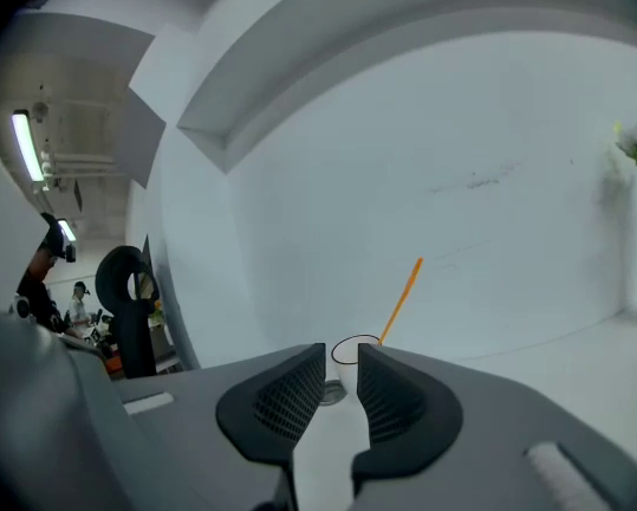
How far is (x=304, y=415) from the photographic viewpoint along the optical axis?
74 mm

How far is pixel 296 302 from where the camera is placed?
0.41m

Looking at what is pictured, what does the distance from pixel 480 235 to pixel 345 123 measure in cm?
30.1

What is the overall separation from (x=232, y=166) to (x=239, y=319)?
1.471ft

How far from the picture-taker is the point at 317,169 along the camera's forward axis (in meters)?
0.33

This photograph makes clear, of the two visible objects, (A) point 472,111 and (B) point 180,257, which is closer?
(A) point 472,111

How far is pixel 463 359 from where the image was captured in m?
0.22

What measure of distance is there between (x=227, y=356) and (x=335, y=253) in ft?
1.25

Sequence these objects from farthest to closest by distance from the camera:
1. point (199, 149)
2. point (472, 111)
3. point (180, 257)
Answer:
1. point (199, 149)
2. point (180, 257)
3. point (472, 111)

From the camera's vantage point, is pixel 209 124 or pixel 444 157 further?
pixel 209 124

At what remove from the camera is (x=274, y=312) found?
1.485 ft

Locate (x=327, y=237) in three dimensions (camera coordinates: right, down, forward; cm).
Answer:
(1.8, -3.5, 33.8)

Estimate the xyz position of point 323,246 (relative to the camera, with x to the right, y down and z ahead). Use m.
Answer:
(0.009, -0.017, 0.347)

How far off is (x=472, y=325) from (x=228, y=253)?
57.9 centimetres

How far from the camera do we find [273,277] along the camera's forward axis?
0.44 m

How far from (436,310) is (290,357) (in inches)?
10.34

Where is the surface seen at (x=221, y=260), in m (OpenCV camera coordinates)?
(-0.265, 0.014, 0.465)

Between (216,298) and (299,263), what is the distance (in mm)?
245

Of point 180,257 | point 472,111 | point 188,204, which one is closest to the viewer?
point 472,111

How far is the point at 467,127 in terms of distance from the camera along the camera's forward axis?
7.06 inches

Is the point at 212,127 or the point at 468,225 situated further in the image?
the point at 212,127

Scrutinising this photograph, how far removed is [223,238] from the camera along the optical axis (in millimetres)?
484

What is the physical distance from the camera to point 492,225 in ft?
0.61
